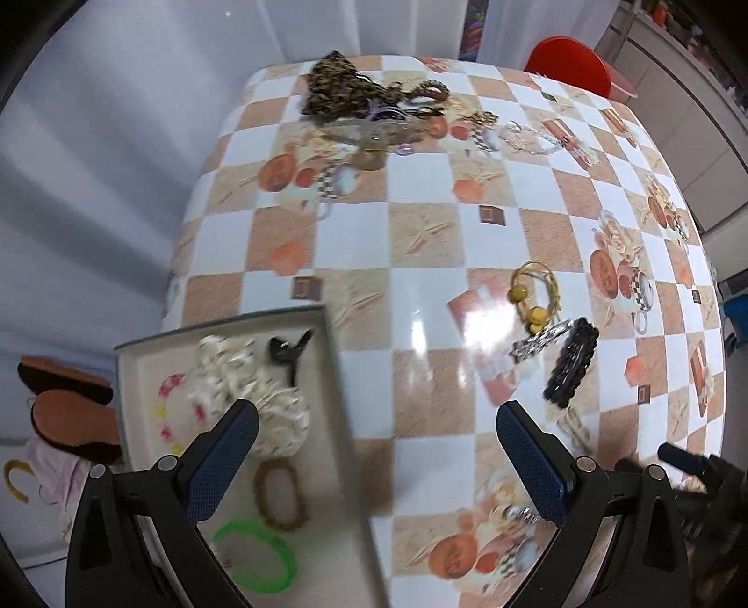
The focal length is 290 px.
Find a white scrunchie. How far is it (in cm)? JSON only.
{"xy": [253, 388], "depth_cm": 18.1}
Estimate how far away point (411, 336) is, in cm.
21.8
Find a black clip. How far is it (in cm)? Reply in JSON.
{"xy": [288, 351], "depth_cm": 19.7}
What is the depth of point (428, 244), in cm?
23.5
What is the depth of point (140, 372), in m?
0.21
